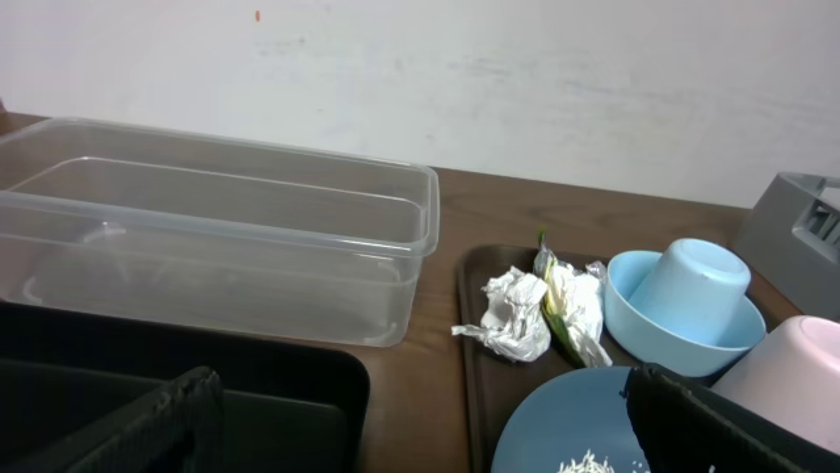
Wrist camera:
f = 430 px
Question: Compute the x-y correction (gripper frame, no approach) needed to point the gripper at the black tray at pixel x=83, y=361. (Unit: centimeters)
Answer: Left 21.2 centimeters and down 11.4 centimeters.

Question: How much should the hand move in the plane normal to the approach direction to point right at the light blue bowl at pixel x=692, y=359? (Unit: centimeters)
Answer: Right 19.5 centimeters and down 14.2 centimeters.

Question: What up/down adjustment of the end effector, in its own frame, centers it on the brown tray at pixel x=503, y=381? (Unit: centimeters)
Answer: Down 15.5 centimeters.

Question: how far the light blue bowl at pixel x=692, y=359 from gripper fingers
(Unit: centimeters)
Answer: 29.3 centimeters.

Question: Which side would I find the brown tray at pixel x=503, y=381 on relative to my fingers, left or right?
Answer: Right.

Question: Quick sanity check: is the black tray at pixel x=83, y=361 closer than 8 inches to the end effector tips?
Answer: Nope.

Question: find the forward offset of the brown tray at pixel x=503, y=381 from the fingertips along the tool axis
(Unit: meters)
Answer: 0.158 meters.

